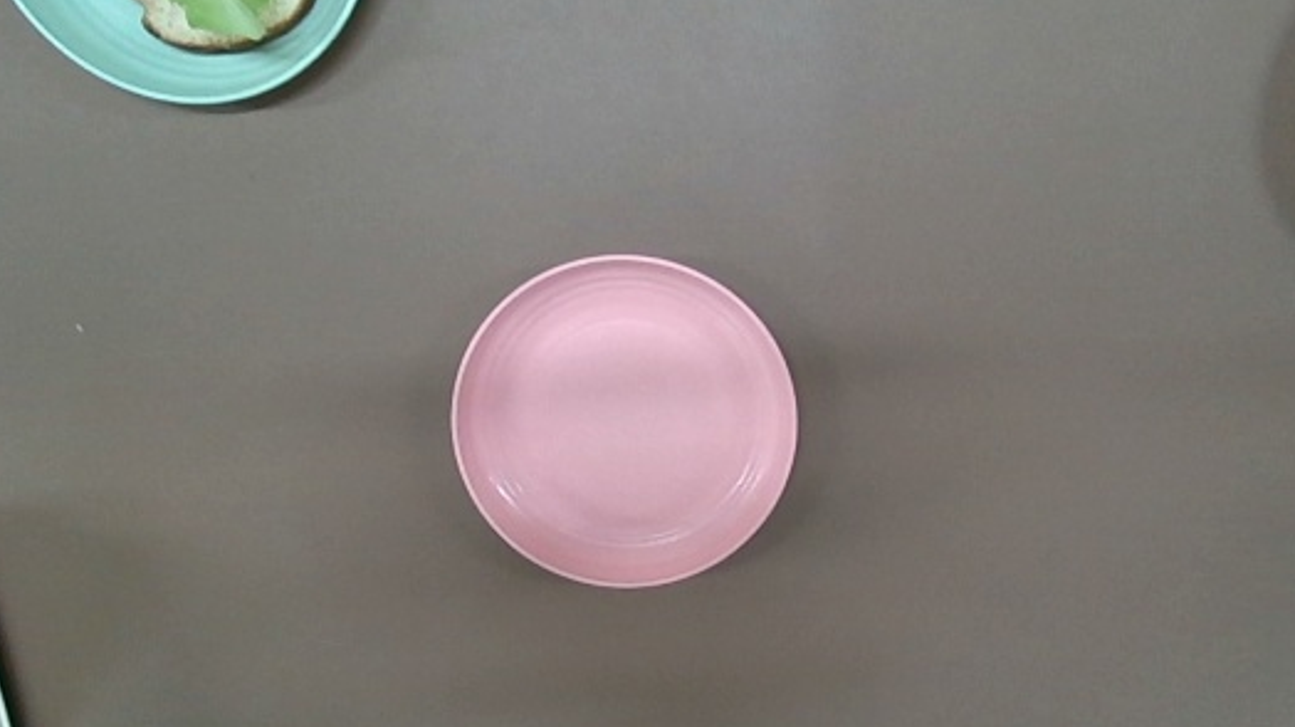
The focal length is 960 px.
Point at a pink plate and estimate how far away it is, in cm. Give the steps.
Pixel: (624, 414)
Edge pixels: (453, 421), (794, 421)
Apparent span = 794 - 453 = 341 px
Actual span ~ 19.7 cm
Distance = focal length * actual span / apparent span = 960 * 19.7 / 341 = 55.5 cm
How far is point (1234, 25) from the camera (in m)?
0.518
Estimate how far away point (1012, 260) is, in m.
0.552
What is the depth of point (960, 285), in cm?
55.5
